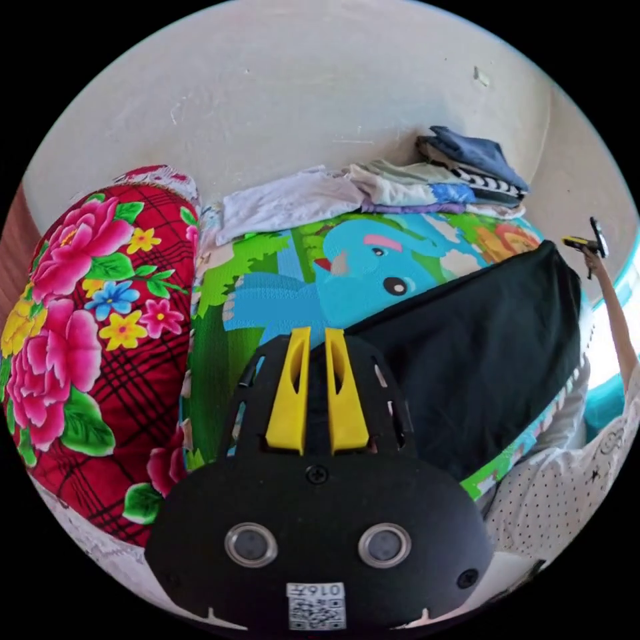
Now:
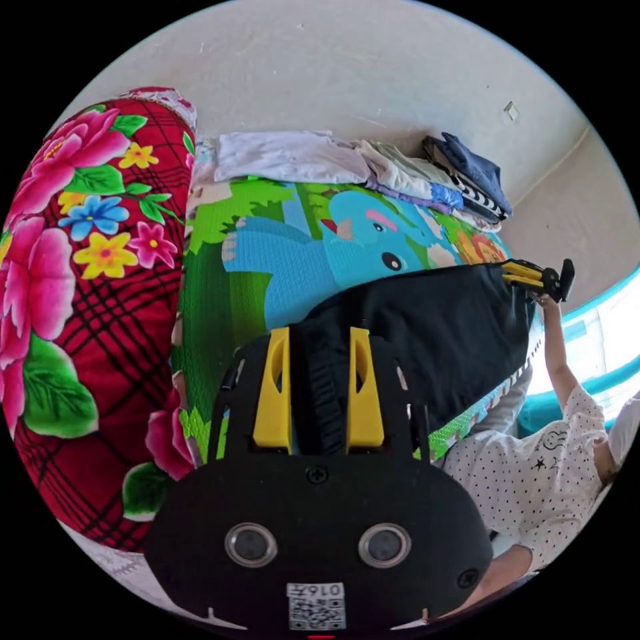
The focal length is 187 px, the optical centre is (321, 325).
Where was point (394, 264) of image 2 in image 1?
[398, 288]
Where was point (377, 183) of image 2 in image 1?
[373, 203]
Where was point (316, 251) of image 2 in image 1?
[308, 295]
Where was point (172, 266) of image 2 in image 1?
[178, 332]
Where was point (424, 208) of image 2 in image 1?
[433, 214]
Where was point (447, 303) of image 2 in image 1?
[471, 319]
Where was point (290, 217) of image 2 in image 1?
[284, 266]
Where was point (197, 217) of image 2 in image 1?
[205, 282]
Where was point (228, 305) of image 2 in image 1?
[226, 361]
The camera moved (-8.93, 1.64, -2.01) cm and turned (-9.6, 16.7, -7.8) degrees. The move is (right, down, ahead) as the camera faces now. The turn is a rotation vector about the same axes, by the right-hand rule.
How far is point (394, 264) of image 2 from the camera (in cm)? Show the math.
Match in image 1: (398, 288)
Lens distortion: small
Without the rotation = (398, 288) rotated by (9.6, -16.7, 7.8) degrees = (348, 265)
Shift in x = 348 − 394 = -46 px
Pixels from centre = 348 − 321 = 27 px
Depth = (focal length × move right − pixels from centre × move ahead) ÷ shift = (187 × (-8.93) − 27 × (-2.01)) ÷ (-46) = (-1669.91 − (-54.27)) ÷ (-46) = -1615.64 ÷ (-46) = 35.1 cm
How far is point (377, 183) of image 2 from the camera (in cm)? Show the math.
Match in image 1: (373, 203)
Lens distortion: too large to triangulate
Depth ≈ 40.1 cm
